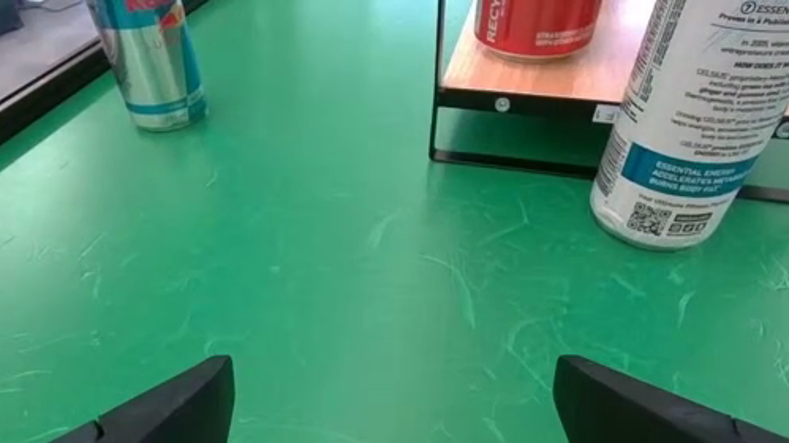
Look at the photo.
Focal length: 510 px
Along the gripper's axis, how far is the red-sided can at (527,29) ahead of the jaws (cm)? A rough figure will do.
21
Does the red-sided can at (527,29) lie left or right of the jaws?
right
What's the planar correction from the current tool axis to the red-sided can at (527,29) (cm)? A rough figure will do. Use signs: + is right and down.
9, -9
